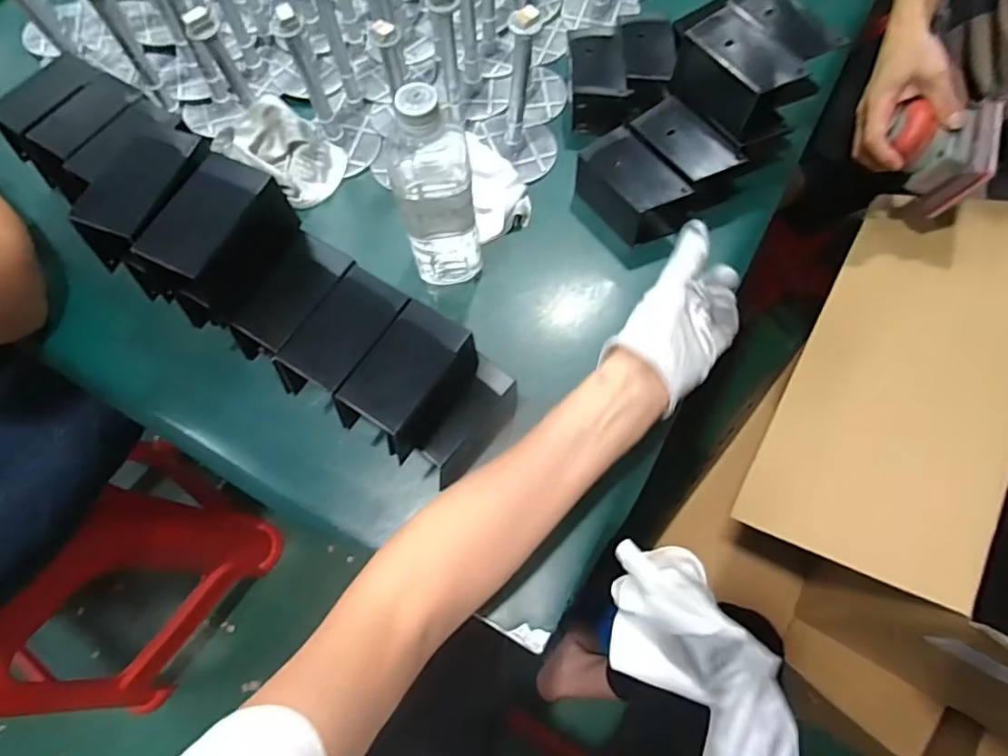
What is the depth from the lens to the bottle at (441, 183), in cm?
46.6
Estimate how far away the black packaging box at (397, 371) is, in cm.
41.9
